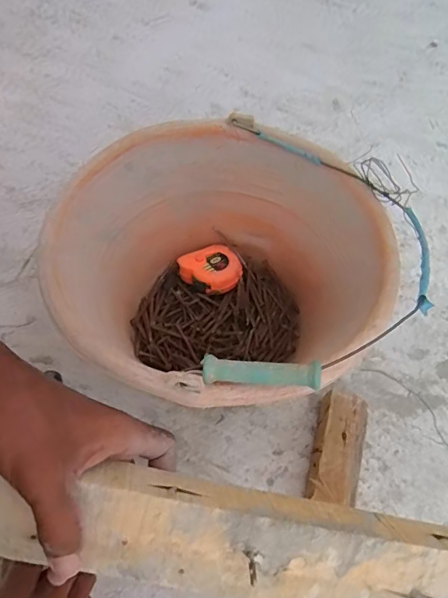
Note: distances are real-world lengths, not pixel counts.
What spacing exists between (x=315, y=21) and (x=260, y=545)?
80.4 centimetres

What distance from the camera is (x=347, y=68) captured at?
725mm

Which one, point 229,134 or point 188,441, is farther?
point 188,441

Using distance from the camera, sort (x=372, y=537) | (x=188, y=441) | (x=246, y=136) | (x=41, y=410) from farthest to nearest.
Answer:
(x=188, y=441) > (x=246, y=136) > (x=372, y=537) > (x=41, y=410)

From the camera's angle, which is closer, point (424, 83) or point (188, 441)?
point (188, 441)

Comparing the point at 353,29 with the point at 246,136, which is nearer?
the point at 246,136

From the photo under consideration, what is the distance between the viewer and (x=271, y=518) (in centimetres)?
29.5

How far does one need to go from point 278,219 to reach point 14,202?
36.1 centimetres

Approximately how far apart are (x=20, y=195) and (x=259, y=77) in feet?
1.333

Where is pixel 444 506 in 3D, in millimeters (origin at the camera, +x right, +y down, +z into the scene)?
(228, 214, 471)

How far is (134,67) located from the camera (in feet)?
2.379

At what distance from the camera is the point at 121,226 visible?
46.1 cm

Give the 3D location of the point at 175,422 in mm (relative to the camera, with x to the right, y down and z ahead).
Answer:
(-53, 135, 502)

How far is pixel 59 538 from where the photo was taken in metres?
0.249

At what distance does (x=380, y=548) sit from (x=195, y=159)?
0.360m

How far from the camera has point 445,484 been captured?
481mm

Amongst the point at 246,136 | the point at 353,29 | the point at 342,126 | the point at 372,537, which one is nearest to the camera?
the point at 372,537

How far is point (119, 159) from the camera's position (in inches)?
16.40

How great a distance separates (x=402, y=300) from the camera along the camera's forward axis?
1.864 ft

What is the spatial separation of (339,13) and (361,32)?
2.36 inches

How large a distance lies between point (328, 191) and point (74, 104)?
453mm

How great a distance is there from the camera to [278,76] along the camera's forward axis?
0.723m

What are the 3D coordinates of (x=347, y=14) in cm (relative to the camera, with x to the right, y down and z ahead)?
(21.2, -48.7, 78.4)
